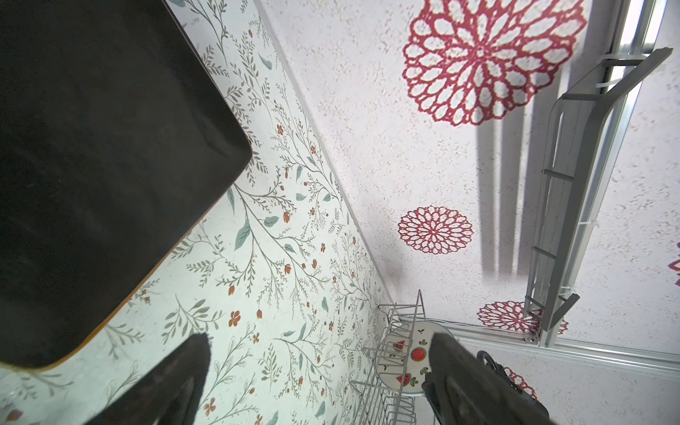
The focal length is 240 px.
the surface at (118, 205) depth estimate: 154 millimetres.
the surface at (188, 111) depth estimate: 202 millimetres.
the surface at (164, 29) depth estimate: 189 millimetres.
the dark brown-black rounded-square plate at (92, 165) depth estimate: 146 millimetres.
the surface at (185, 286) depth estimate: 234 millimetres.
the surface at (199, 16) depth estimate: 269 millimetres.
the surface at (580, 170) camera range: 280 millimetres.
